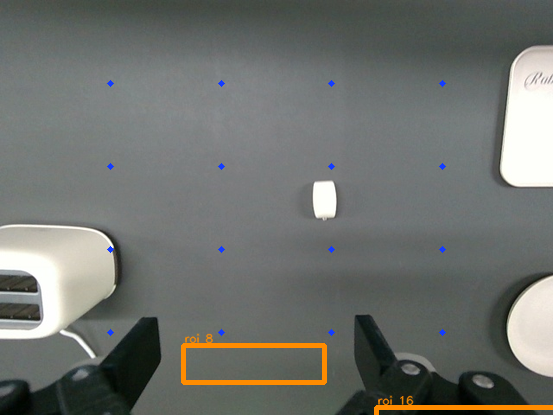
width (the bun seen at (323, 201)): 0.040 meters
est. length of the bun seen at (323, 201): 0.066 meters
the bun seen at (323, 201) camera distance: 0.556 meters
